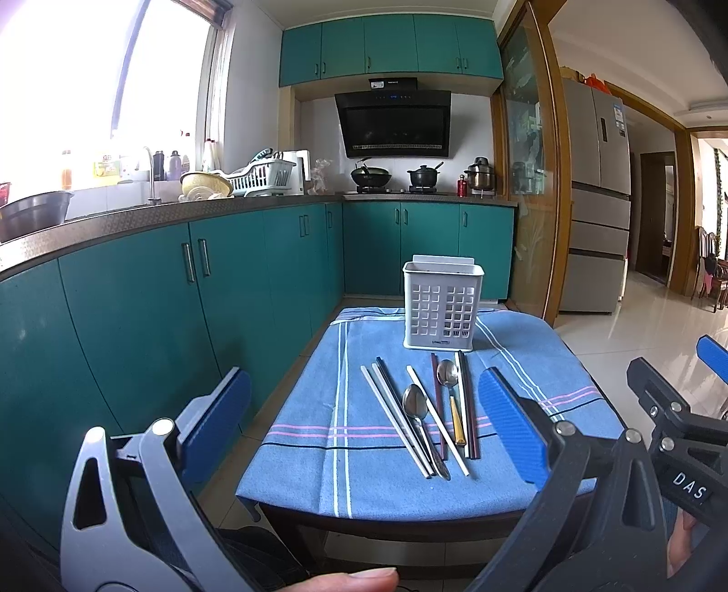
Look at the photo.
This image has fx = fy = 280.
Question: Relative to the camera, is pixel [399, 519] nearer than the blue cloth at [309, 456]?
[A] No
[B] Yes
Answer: [B] Yes

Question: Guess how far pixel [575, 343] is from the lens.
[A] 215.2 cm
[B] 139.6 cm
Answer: [B] 139.6 cm

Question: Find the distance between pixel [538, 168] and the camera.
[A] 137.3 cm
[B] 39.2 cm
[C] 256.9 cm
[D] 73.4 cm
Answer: [A] 137.3 cm

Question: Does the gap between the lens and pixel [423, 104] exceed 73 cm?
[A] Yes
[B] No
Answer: [A] Yes

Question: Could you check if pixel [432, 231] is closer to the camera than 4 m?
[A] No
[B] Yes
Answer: [B] Yes

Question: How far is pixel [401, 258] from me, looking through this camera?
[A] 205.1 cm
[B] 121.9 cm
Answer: [A] 205.1 cm

